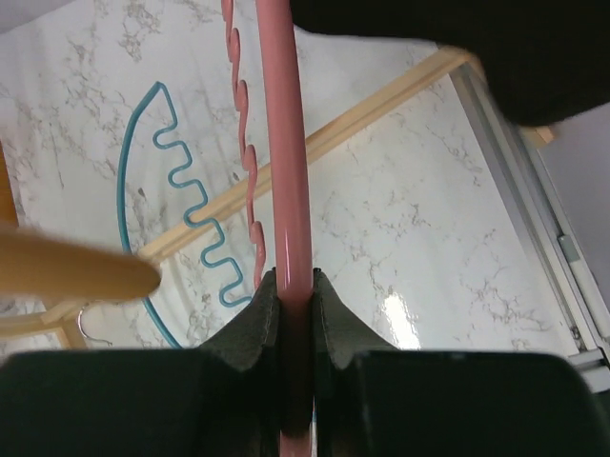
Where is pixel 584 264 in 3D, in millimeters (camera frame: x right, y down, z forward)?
(295, 37, 386)

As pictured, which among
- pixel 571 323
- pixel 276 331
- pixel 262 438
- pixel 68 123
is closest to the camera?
pixel 262 438

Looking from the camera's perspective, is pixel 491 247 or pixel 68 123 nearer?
pixel 491 247

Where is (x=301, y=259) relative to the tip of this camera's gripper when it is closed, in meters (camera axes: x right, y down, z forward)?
(0.001, -0.012, -0.038)

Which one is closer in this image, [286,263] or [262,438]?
[262,438]

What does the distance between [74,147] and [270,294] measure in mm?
514

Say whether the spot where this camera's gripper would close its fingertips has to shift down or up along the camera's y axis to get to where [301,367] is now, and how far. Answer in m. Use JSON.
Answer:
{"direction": "down", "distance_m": 0.020}

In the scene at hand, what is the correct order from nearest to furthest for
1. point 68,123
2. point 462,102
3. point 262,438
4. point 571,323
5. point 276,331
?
point 262,438, point 276,331, point 571,323, point 462,102, point 68,123

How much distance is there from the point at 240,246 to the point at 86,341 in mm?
235

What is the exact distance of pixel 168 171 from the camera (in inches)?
18.82

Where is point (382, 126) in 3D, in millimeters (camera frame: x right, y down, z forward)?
(93, -121, 435)

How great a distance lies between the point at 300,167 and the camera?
0.369 feet

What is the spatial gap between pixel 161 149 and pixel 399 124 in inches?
11.88

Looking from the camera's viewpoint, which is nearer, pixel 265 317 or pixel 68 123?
pixel 265 317

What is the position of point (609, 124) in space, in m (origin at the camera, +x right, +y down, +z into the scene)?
(0.264, -0.091, 0.318)

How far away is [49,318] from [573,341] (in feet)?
1.88

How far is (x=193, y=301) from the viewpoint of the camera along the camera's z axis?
1.471ft

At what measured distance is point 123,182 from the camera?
41.4 centimetres

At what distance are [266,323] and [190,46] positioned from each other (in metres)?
0.51

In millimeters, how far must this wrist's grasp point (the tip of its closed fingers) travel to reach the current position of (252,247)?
301

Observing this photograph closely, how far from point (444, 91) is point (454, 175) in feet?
0.33

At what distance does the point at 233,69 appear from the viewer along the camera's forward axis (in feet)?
1.56

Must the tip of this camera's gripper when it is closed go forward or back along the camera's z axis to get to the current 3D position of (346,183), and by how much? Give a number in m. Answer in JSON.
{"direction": "forward", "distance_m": 0.285}

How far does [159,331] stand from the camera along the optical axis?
451mm

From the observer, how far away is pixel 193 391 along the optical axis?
3.7cm

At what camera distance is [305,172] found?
0.11 metres

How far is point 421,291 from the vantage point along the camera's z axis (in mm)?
404
